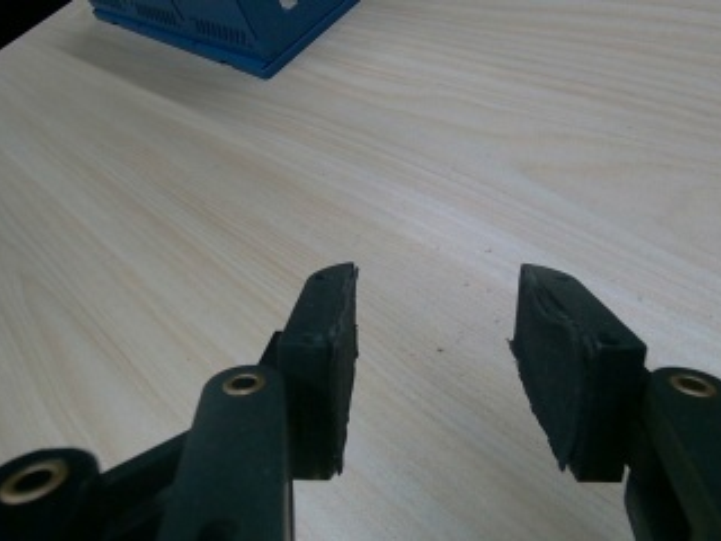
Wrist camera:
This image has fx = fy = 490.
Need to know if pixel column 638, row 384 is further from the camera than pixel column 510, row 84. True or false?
False
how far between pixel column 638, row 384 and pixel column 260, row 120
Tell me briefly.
Close to 25.3 centimeters.
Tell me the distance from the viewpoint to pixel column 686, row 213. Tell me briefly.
Roughly 16.9 centimeters.
